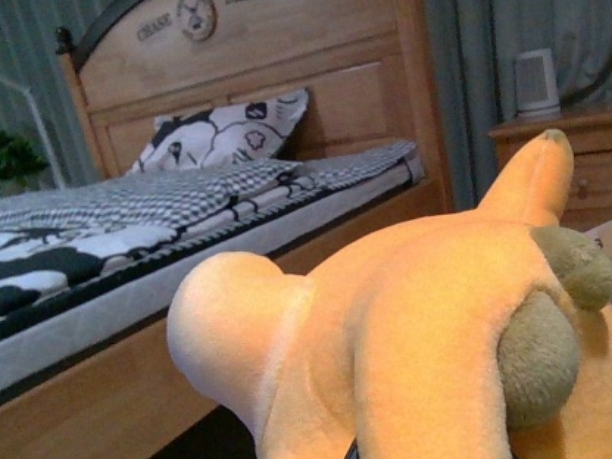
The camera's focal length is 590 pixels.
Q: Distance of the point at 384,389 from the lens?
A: 2.8 inches
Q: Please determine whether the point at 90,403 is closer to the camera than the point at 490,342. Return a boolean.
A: false
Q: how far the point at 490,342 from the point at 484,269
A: 0.4 inches
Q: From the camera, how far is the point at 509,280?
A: 3.2 inches
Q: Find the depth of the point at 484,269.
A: 3.2 inches
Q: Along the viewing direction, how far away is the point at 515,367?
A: 3.1 inches
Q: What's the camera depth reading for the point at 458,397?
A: 2.7 inches
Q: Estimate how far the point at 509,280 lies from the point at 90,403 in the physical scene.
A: 30.8 inches
